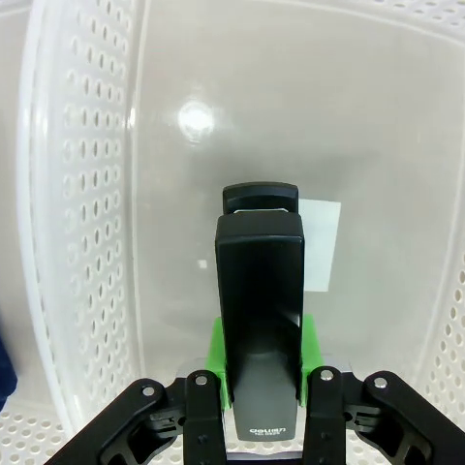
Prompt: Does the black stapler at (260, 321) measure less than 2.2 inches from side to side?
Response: Yes.

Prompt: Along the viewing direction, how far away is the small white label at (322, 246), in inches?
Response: 7.2 inches.

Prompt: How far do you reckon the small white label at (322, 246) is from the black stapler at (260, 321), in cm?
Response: 8.5 centimeters.

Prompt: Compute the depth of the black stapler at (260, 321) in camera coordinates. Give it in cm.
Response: 10.9 centimeters.

